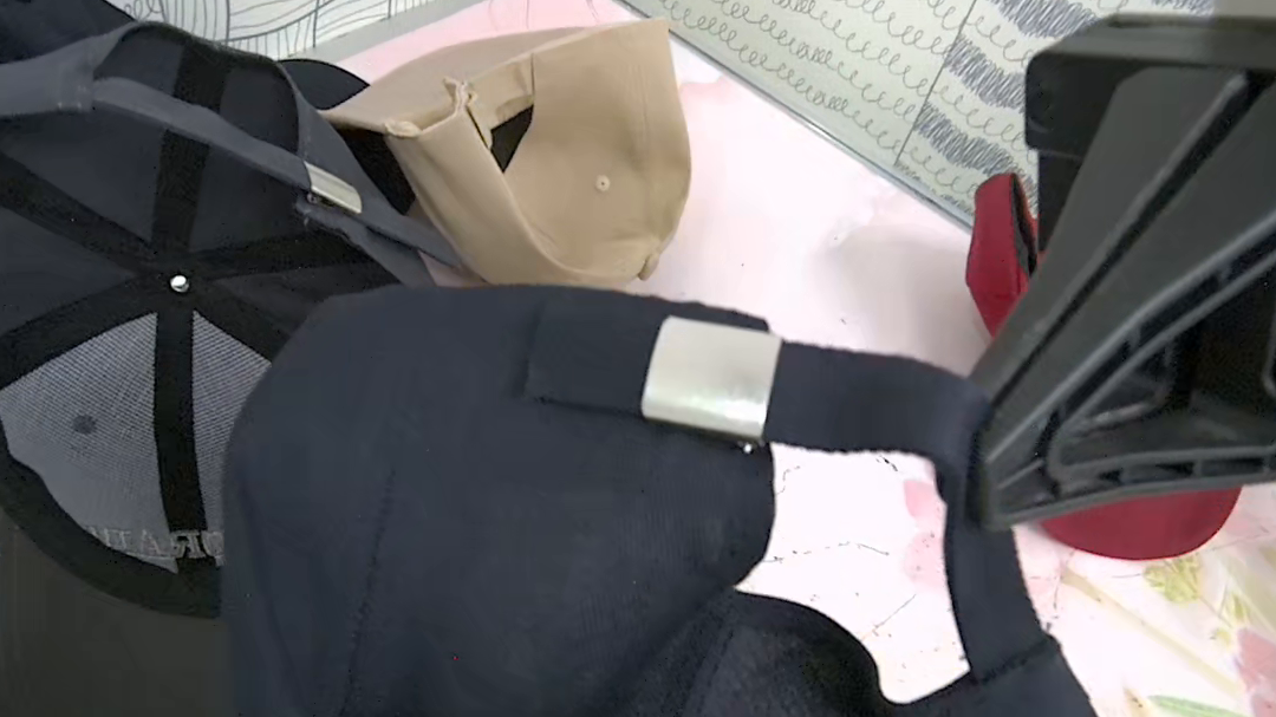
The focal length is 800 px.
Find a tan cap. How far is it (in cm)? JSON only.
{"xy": [573, 156], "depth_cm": 47.4}
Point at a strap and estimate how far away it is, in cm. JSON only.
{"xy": [870, 383], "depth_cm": 11.5}
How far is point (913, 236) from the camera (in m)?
0.596
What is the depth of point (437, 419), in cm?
11.3
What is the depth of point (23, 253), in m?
0.303
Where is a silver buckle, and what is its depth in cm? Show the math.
Location: (711, 376)
Opposite edges: (649, 366), (771, 389)
Size in the image = √((771 - 649)² + (389 - 366)²) = 124 px
Actual size ≈ 1.7 cm
Distance from the camera = focal length · actual size / size in the image = 800 · 1.7 / 124 = 11.0 cm
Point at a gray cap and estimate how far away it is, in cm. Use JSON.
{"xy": [82, 291], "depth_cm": 32.6}
